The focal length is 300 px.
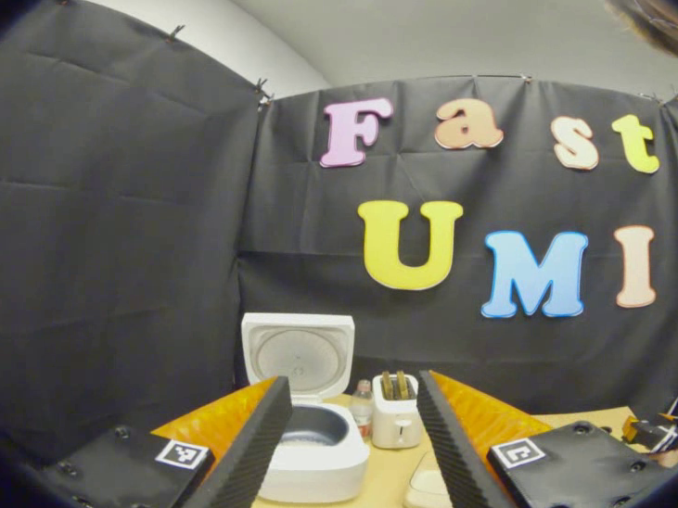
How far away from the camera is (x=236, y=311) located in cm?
117.1

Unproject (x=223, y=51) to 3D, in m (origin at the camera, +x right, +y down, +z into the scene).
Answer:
(-0.872, -1.674, 1.573)

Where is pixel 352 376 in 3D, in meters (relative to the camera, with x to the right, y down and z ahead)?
(0.047, 0.520, 1.018)

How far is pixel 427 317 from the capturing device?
94.8 cm

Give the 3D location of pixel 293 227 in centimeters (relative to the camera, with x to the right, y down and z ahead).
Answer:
(-18.0, -11.8, 115.9)

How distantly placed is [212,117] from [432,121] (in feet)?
3.045

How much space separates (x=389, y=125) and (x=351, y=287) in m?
0.738

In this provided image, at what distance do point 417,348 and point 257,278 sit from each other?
0.694m

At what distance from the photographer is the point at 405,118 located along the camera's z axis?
41.36 inches

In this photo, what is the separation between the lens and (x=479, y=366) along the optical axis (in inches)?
34.09

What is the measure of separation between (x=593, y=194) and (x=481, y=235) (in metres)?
0.475

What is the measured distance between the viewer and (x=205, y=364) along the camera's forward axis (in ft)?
3.233

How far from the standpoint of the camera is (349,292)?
3.433 feet

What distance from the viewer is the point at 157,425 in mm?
727

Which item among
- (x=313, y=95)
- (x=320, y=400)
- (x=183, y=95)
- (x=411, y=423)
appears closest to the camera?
(x=411, y=423)

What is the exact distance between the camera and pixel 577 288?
755 millimetres

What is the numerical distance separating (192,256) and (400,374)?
33.20 inches

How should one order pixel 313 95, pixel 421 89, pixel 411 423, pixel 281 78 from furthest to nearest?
pixel 281 78 > pixel 313 95 > pixel 421 89 > pixel 411 423

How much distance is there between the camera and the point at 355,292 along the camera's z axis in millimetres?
1037

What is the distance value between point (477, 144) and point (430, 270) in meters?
0.552

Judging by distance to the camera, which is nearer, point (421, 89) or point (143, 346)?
point (143, 346)

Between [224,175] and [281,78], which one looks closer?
[224,175]
